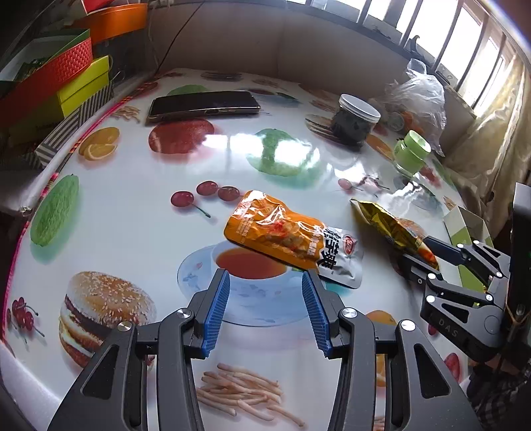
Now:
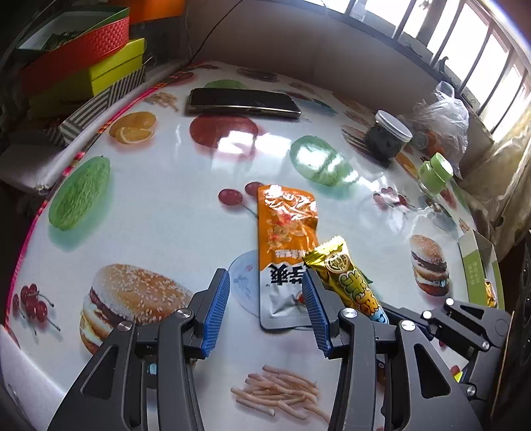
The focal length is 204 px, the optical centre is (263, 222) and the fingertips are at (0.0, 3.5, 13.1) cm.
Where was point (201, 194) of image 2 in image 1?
[160, 199]
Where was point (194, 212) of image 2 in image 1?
[153, 217]
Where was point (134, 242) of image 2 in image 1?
[100, 250]
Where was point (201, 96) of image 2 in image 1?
[161, 105]
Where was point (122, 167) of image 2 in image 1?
[89, 182]
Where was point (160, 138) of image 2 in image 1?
[123, 150]
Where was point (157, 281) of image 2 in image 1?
[117, 284]
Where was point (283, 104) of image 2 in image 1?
[242, 101]
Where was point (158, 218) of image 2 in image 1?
[118, 227]
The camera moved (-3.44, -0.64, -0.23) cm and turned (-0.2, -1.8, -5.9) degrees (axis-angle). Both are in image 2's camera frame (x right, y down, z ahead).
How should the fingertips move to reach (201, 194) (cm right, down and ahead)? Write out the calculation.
In image 1: (160, 199)
Lens distortion: too large to triangulate
Estimated depth ~ 16.7 cm
Right of the camera ~ -5.3 cm
Down from the camera ~ -2.4 cm
From the fingertips = (right, down, depth) - fingertips = (-5.3, -2.4, 16.7) - (0.0, 3.5, 13.1) = (-5.3, -5.9, 3.6) cm
Is that point where the fingertips would close? no
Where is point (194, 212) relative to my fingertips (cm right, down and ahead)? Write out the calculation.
In image 1: (153, 217)
Lens distortion: too large to triangulate
Estimated depth ~ 15.7 cm
Right of the camera ~ -5.5 cm
Down from the camera ~ -0.9 cm
From the fingertips = (right, down, depth) - fingertips = (-5.5, -0.9, 15.7) - (0.0, 3.5, 13.1) = (-5.5, -4.4, 2.6) cm
Is that point where the fingertips would close? no
